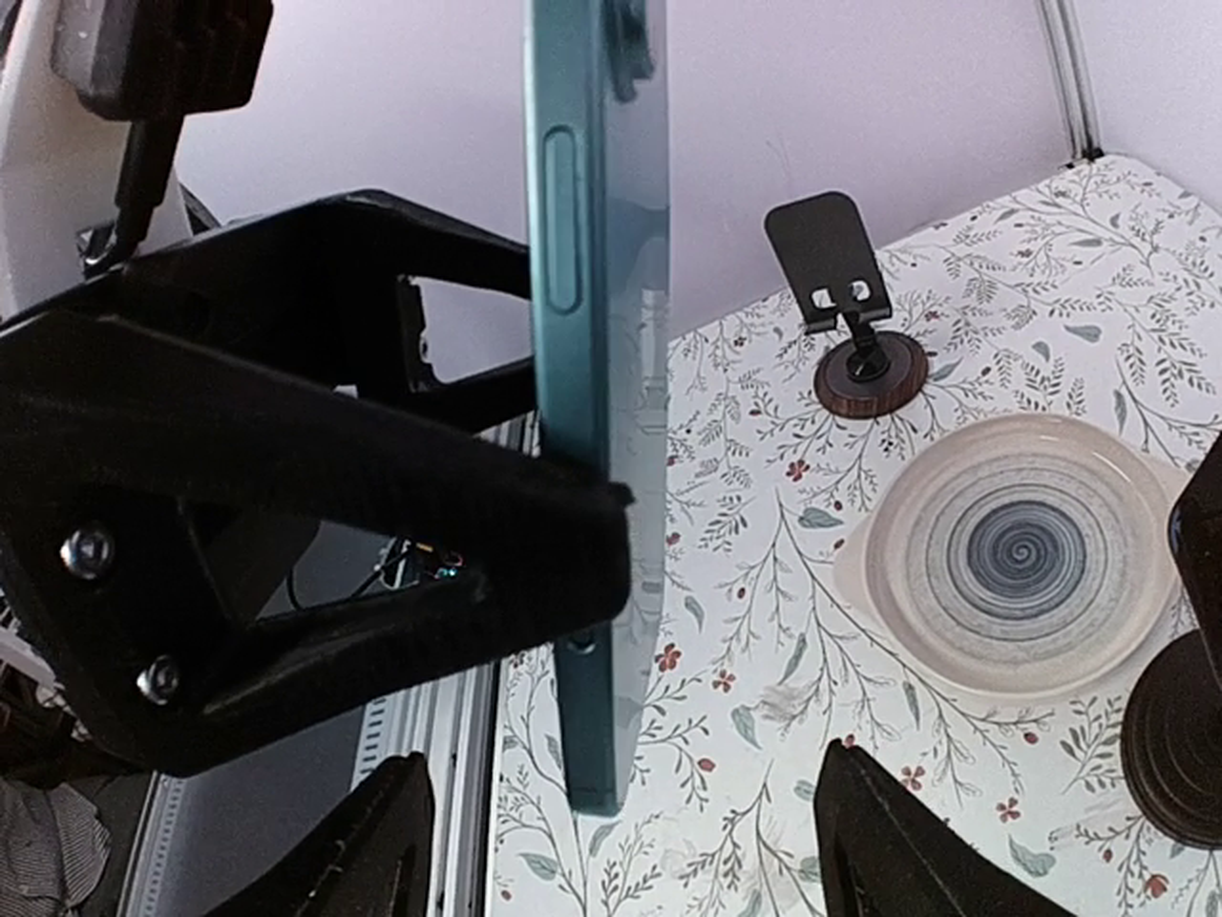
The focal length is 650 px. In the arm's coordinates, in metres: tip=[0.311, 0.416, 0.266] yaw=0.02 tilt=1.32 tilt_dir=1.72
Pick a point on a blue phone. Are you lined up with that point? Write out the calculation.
Blue phone: at (596, 52)
Where the gripper would land, going straight down: (621, 788)
Offset right in the image ≈ 0.044 m, after correcting for the viewing angle (in raw pixels, the point is left of the landing spot)
Offset up in the image ≈ 0.030 m
Image right, in the arm's axes = (cos(yaw), sin(yaw)) = (cos(0.02), sin(0.02)) = (1.000, 0.020)
Image up, in the arm's axes = (-sin(yaw), cos(yaw)) = (-0.020, 1.000)
Move = offset right × image right + offset up × image up = 0.044 × (1.000, 0.020) + 0.030 × (-0.020, 1.000) = (0.043, 0.031) m
Goal = tip + move = (0.311, 0.416) + (0.043, 0.031) = (0.354, 0.447) m
Length of the move = √(0.043² + 0.031²) = 0.053 m
Lined up (within 0.02 m)? 0.053 ≥ 0.02, so no
